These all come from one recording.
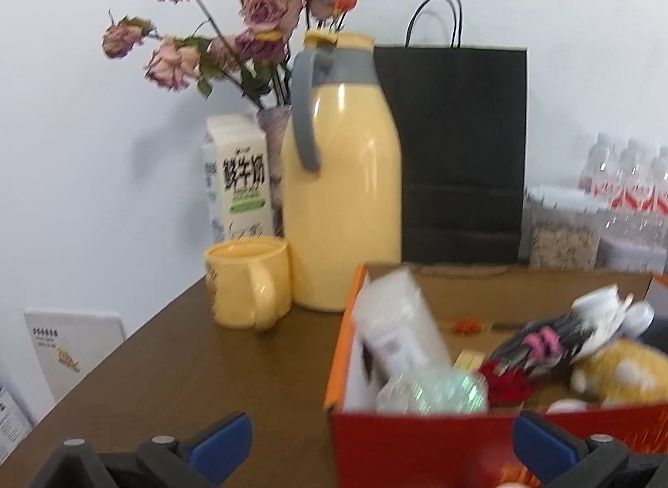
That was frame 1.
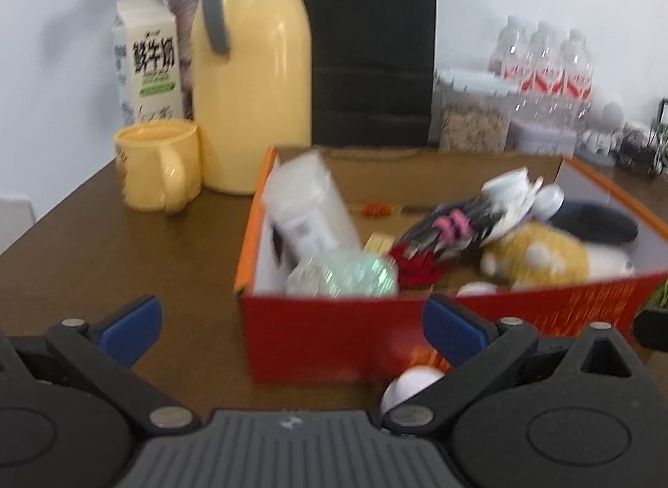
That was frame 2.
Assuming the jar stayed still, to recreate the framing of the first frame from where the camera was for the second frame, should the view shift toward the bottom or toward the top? Toward the top.
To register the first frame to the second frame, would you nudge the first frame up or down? Up.
